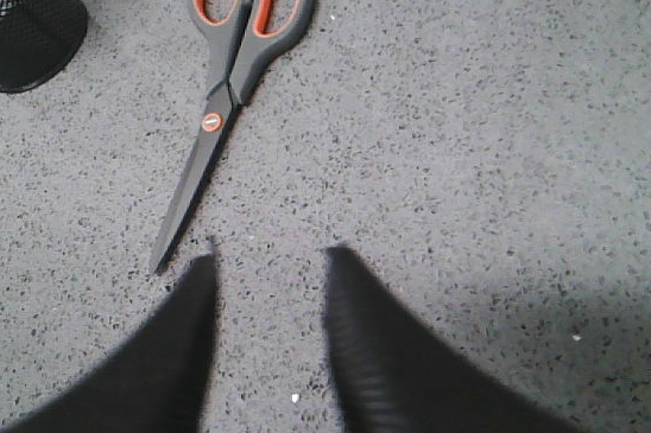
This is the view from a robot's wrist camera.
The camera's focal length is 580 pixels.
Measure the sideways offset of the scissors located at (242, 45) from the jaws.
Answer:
Roughly 15mm to the left for the scissors located at (242, 45).
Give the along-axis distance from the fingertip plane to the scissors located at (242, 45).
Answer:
Estimated 216mm.
